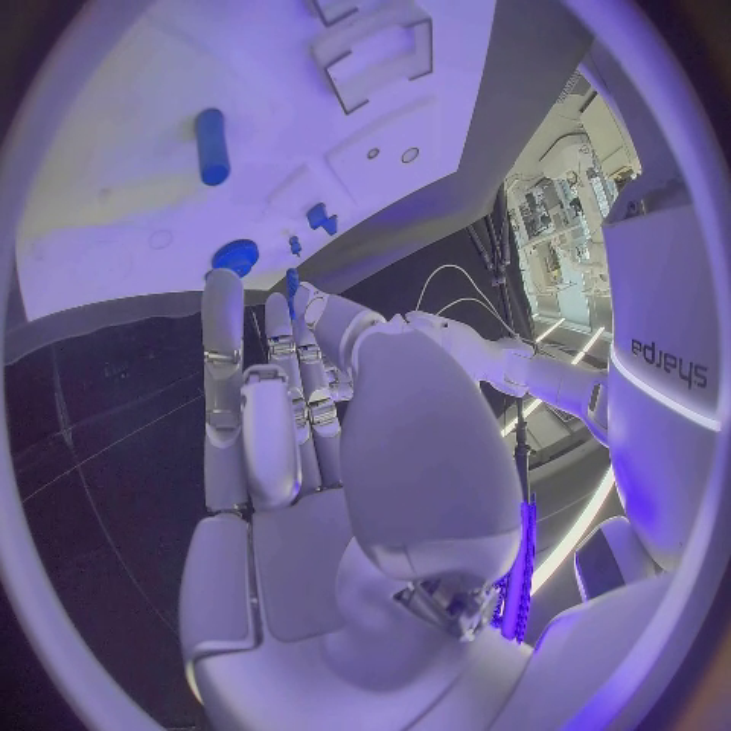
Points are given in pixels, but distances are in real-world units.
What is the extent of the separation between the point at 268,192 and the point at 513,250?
5.179ft

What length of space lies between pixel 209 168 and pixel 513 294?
1.680 m

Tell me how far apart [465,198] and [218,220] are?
0.464m

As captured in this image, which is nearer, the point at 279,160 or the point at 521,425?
the point at 279,160

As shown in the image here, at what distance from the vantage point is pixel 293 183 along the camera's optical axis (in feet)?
0.544

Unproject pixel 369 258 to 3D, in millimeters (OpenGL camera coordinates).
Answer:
(29, 233, -530)

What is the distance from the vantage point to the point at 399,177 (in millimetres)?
223

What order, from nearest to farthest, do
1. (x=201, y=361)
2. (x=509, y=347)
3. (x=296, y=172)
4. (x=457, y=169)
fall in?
(x=296, y=172), (x=457, y=169), (x=509, y=347), (x=201, y=361)

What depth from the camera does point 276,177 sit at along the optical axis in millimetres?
149

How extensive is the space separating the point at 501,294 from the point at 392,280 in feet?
1.355

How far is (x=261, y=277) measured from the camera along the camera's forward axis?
0.327 metres

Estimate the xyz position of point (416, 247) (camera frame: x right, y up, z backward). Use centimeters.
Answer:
(19.3, 31.4, -62.7)

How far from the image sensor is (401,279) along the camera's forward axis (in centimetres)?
74.2

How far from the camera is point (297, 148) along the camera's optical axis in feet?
0.426

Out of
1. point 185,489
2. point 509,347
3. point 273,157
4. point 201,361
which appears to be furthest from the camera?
point 201,361

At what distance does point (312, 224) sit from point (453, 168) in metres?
0.225

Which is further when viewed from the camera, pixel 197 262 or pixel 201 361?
pixel 201 361

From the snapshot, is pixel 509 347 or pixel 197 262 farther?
pixel 509 347

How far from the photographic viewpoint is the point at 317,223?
21.2 centimetres

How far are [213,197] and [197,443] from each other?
72.1 cm

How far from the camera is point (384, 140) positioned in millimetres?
151

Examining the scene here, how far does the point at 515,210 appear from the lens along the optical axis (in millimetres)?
2186

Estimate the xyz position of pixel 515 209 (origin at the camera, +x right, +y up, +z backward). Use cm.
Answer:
(232.1, 184.5, -218.0)
